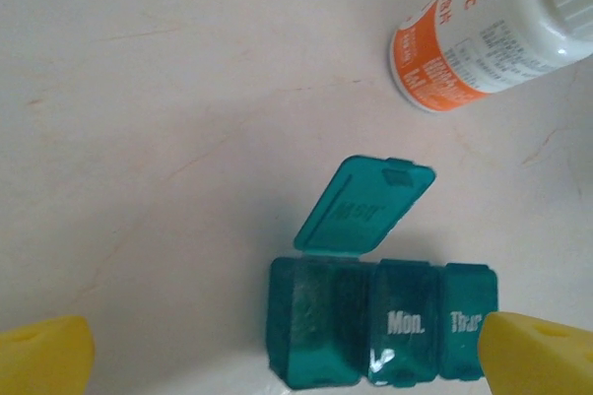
- Estimate the distance from the fingertips to the pill organiser at (x=381, y=328). Report lengths in metres. No need to be exact.
- 0.04 metres.
- How far off are the gripper fingertips from the white bottle at (x=499, y=28) in metres? No need to be exact.
- The fingertips are 0.11 metres from the white bottle at (x=499, y=28).
